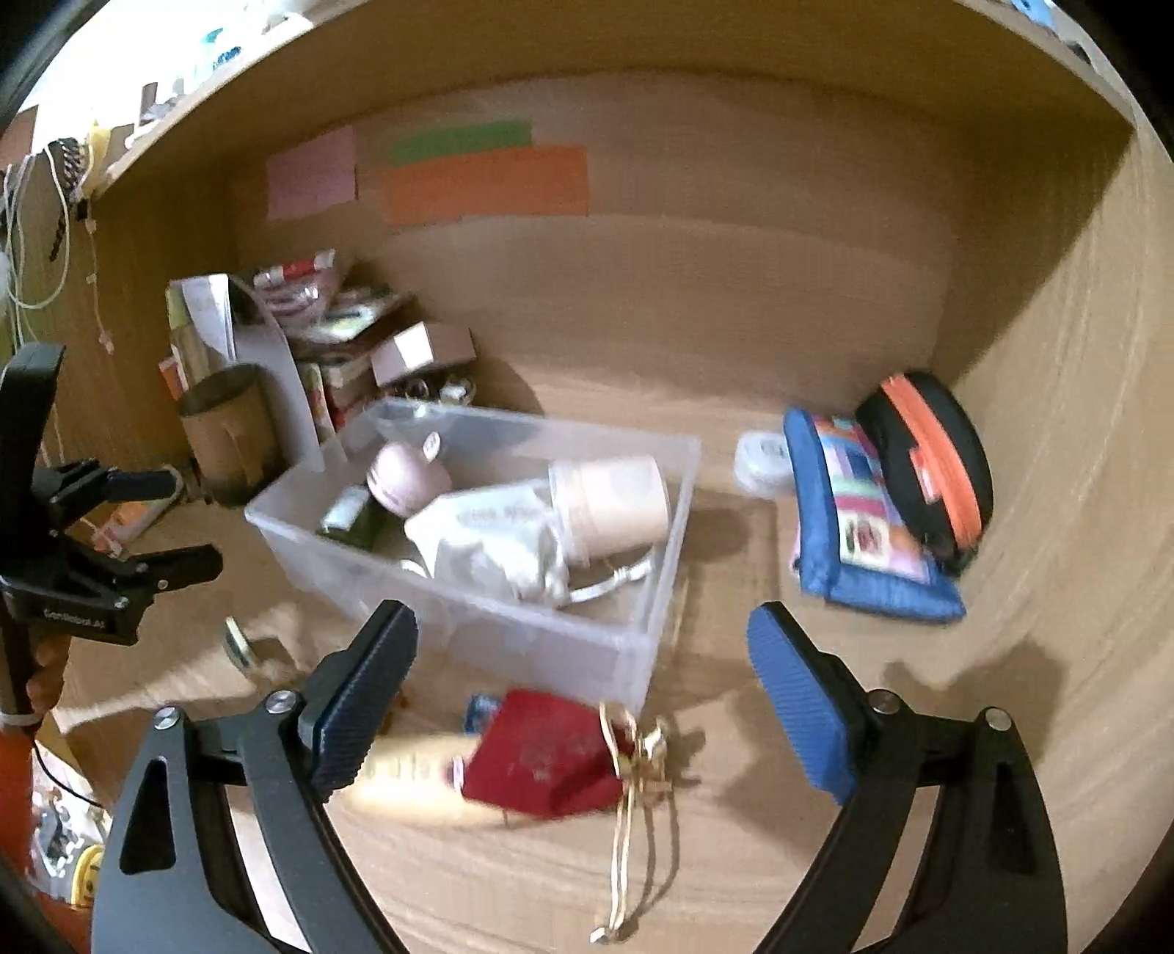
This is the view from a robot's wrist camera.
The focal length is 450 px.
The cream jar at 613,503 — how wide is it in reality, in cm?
It's about 6.4 cm across.

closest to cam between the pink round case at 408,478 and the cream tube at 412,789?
The cream tube sits closer.

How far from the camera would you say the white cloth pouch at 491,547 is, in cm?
Close to 24.9 cm.

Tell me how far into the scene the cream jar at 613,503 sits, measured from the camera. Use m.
Roughly 0.258 m from the viewpoint.

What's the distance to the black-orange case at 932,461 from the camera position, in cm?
The black-orange case at 932,461 sits about 21.1 cm away.

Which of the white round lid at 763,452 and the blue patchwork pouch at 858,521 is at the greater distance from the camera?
The white round lid, I'd say.

